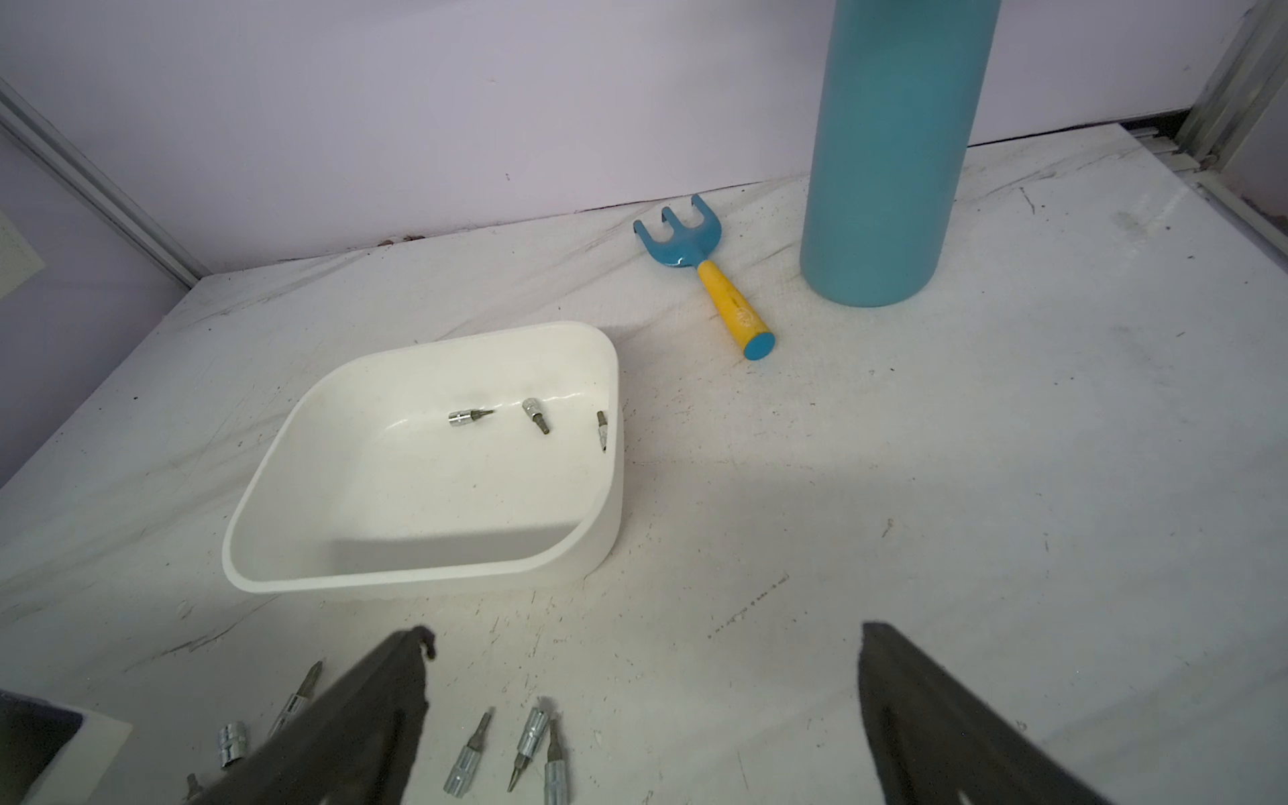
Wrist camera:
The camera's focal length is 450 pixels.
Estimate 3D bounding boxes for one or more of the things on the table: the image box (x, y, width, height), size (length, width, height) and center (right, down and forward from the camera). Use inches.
white plastic tray: [223, 322, 400, 275], [9.8, 6.7, 2.6], [-5.1, 1.6, 12.0] in

